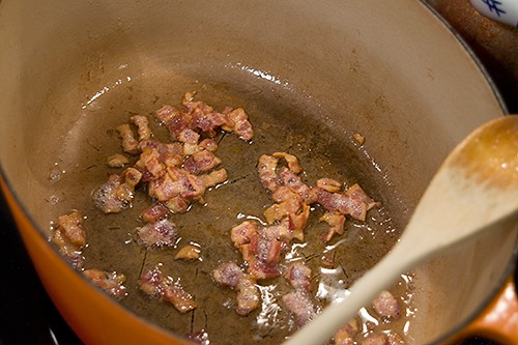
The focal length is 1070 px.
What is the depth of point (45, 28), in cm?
61.2
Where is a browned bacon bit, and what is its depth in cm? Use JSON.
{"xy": [69, 237], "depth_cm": 58.1}
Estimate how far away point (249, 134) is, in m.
0.643
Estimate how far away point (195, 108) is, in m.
0.648
